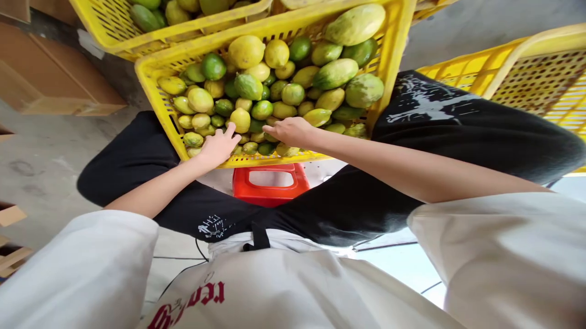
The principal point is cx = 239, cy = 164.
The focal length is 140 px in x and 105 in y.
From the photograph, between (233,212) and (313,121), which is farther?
(233,212)

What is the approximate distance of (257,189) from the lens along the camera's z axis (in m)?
0.467

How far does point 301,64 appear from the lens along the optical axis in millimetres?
324

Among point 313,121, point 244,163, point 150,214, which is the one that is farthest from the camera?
point 244,163

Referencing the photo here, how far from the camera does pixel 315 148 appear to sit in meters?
0.228

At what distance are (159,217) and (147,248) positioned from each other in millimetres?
137

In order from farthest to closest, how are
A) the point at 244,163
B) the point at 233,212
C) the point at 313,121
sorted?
the point at 244,163 → the point at 233,212 → the point at 313,121

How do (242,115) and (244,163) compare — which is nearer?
(242,115)

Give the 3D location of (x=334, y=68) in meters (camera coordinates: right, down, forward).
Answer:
(0.170, -0.229, 0.255)

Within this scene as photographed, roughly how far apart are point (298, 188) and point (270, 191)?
9.5 centimetres

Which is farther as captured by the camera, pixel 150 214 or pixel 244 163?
pixel 244 163

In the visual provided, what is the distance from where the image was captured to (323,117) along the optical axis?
301 mm

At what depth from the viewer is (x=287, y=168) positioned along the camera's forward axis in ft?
1.872

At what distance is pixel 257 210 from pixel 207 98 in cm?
38.8

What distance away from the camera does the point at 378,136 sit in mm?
264

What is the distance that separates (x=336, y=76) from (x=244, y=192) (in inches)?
16.48

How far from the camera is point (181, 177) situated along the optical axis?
0.830ft

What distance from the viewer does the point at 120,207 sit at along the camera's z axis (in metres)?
0.227

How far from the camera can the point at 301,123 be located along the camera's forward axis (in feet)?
0.841

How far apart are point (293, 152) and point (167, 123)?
34.2cm

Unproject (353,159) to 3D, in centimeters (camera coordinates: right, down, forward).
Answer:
(15.7, -0.9, 19.5)

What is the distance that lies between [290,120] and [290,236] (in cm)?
30.6

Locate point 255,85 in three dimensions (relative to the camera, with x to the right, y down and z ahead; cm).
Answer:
(3.2, -21.3, 28.8)
